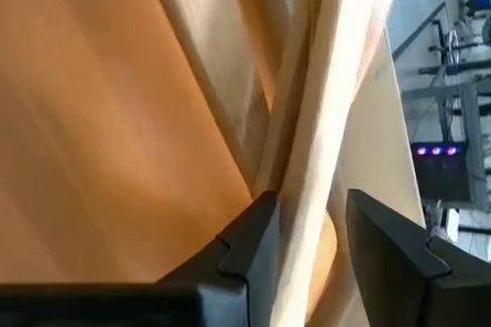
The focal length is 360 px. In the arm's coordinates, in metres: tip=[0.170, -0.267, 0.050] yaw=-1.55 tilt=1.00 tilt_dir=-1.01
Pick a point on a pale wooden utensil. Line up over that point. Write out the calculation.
Pale wooden utensil: at (309, 109)
Where the gripper would land: (184, 193)
Offset right in the image ≈ -0.014 m (measured parallel to the ground, though from here the point appears right of the landing spot)
Offset up in the image ≈ 0.025 m
Image right, in the arm's axes = (cos(yaw), sin(yaw)) = (cos(-1.55), sin(-1.55)) = (0.021, -1.000)
Image up, in the arm's axes = (-sin(yaw), cos(yaw)) = (1.000, 0.021)
Move = offset right × image right + offset up × image up = -0.014 × (0.021, -1.000) + 0.025 × (1.000, 0.021) = (0.025, 0.015) m
Target = tip + move = (0.170, -0.267) + (0.025, 0.015) = (0.195, -0.252) m
Length of the move = √(0.025² + 0.015²) = 0.029 m
Lined up before moving (within 0.02 m)? 0.029 ≥ 0.02, so no
